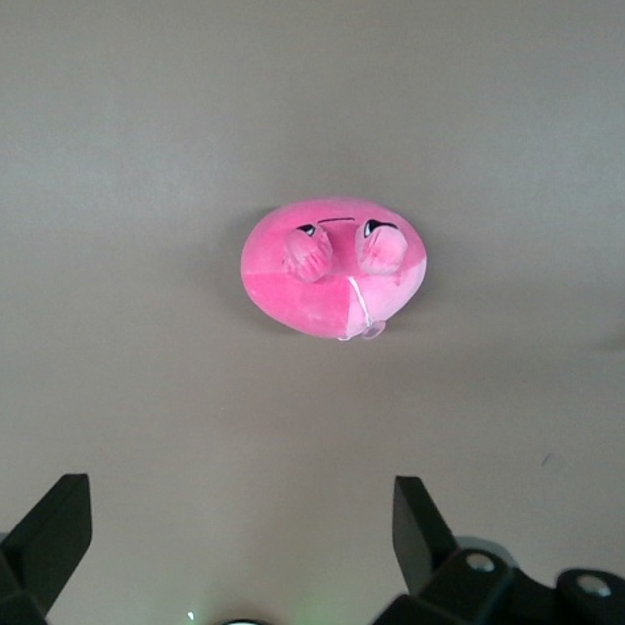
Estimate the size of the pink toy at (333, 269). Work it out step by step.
Actual size ~ 18.5 cm
Edges: (240, 269), (425, 269)
Size in the image = 425 - 240 = 185 px
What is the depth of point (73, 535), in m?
0.14
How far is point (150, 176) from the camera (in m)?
0.61
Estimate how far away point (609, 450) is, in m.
0.64
